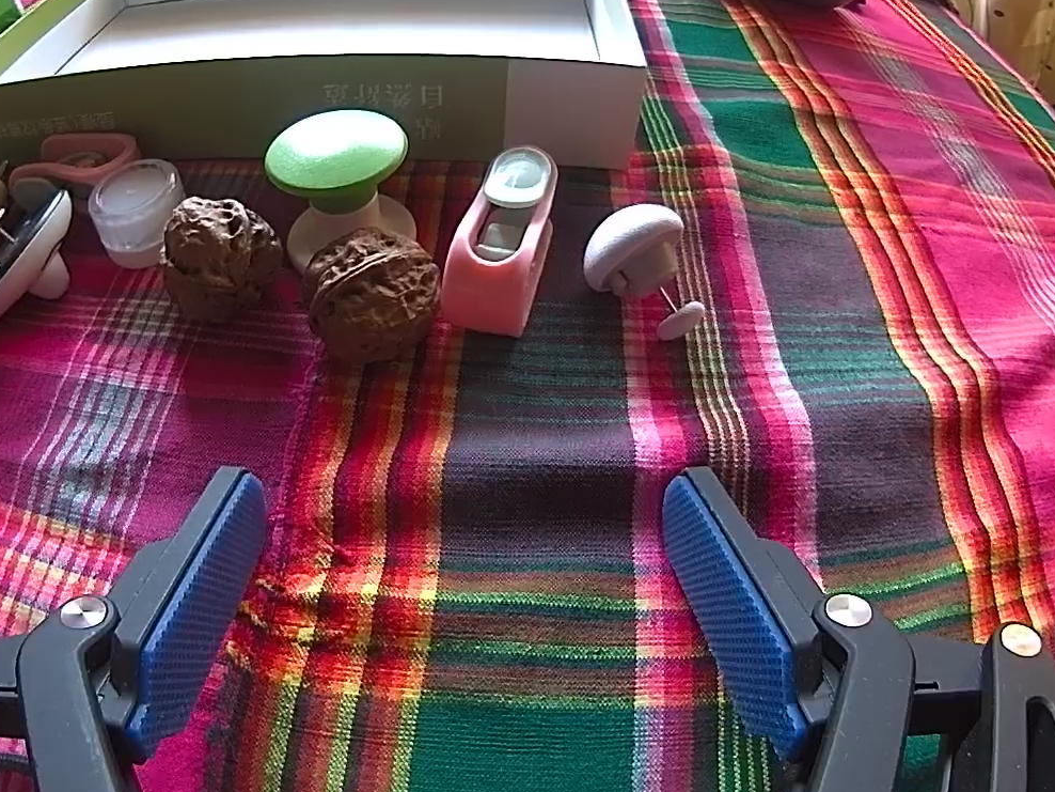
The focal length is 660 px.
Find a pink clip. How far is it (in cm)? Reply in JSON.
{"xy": [495, 260], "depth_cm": 14.2}
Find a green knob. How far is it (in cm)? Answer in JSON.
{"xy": [335, 158], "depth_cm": 14.4}
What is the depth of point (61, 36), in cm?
24.2
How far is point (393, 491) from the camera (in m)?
0.121
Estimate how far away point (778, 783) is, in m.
0.081
